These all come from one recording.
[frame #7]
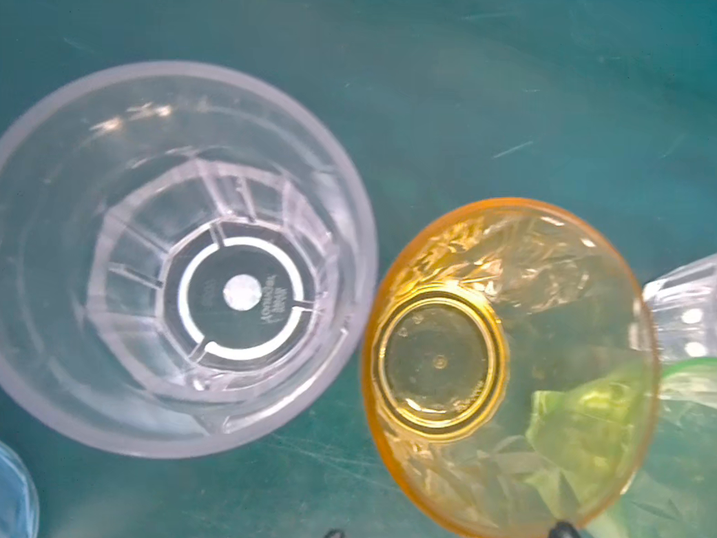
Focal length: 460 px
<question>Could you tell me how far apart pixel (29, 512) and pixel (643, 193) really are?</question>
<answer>0.288 metres</answer>
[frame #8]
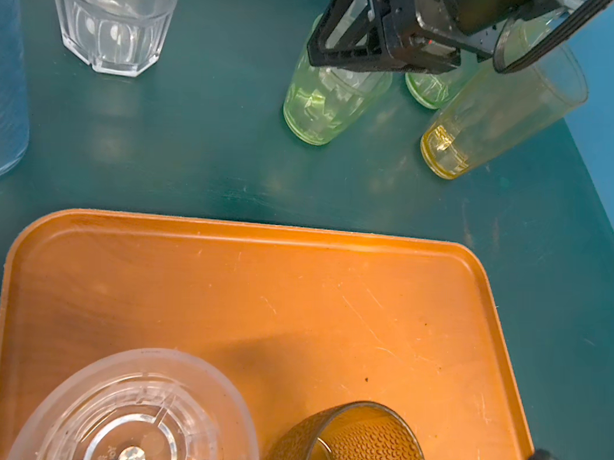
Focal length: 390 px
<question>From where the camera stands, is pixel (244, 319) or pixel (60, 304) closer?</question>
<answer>pixel (60, 304)</answer>
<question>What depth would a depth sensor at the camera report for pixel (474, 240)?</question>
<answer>0.411 metres</answer>
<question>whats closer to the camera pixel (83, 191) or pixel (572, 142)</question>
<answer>pixel (83, 191)</answer>
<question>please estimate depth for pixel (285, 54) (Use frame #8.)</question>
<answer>0.382 metres</answer>
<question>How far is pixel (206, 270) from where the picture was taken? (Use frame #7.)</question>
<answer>0.199 metres</answer>
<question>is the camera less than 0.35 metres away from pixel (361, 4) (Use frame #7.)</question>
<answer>yes</answer>
